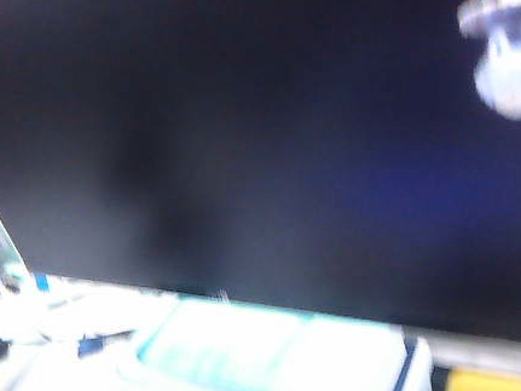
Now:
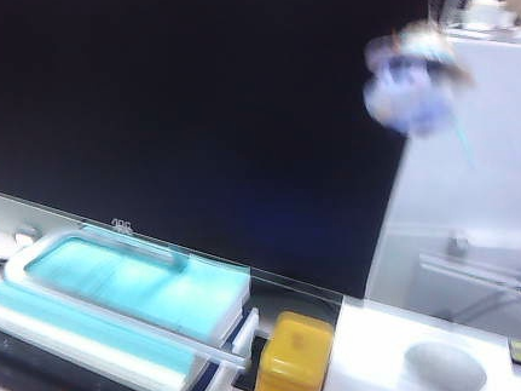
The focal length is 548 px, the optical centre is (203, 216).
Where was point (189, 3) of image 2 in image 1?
[191, 26]
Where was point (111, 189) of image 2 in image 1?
[191, 261]
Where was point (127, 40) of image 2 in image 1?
[142, 94]
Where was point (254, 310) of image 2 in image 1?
[419, 341]
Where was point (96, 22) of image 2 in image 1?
[102, 85]
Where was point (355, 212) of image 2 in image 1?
[519, 235]
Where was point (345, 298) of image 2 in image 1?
out of view
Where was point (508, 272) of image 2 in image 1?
out of view
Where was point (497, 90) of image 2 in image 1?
out of view
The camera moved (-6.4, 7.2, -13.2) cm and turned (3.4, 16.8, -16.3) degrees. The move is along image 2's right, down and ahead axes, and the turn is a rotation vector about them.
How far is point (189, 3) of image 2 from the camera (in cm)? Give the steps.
Match in image 1: (191, 26)
Lens distortion: small
With the camera's turn undone = (191, 26) rotated by (-3.4, -16.8, 16.3) degrees = (80, 37)
Shift in x = 80 - 189 = -109 px
Pixels from centre = 80 - 203 = -123 px
Depth = (focal length * move right - pixels from centre * move ahead) / shift = (548 * (-6.4) - (-123) * (-13.2)) / (-109) = (-3507.2 - 1623.6) / (-109) = -5130.8 / (-109) = 47.1 cm
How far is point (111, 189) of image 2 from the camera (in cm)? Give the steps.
Match in image 1: (191, 261)
Lens distortion: small
With the camera's turn undone = (191, 261) rotated by (-3.4, -16.8, 16.3) degrees = (8, 268)
Shift in x = 8 - 111 = -103 px
Pixels from centre = 8 - 203 = -195 px
Depth = (focal length * move right - pixels from centre * move ahead) / shift = (548 * (-6.4) - (-195) * (-13.2)) / (-103) = (-3507.2 - 2574) / (-103) = -6081.2 / (-103) = 59.0 cm
